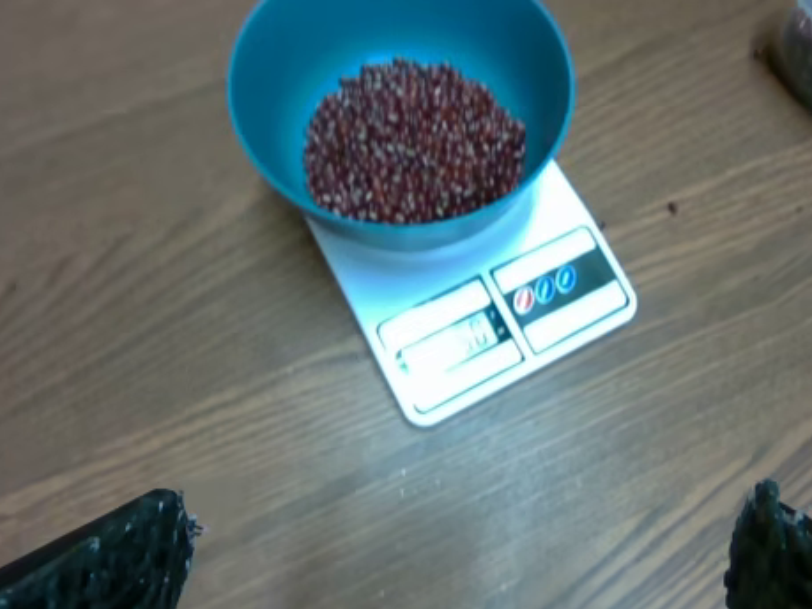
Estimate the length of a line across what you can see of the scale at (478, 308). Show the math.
True size ≈ 15.2 cm
Edge pixels: (361, 329), (587, 211)
Size in the image = √((587 − 361)² + (329 − 211)²) = 255 px
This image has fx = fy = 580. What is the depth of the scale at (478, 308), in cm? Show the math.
Depth = focal length × true size / size in the image = 580 × 15.2 / 255 = 34.6 cm
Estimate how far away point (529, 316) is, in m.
0.33
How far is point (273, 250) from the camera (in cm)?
35.5
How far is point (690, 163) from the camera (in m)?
0.39
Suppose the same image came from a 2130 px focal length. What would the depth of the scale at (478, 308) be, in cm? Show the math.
Depth = focal length × true size / size in the image = 2130 × 15.2 / 255 = 127.0 cm
